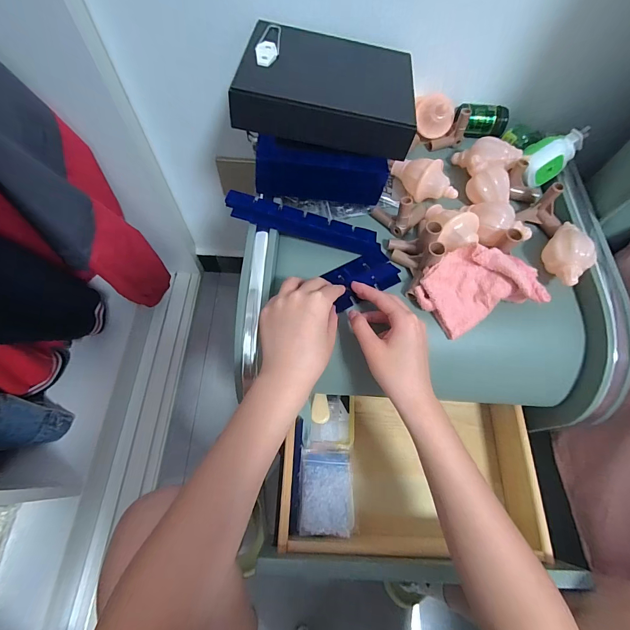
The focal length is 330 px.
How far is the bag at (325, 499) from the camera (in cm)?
43.4
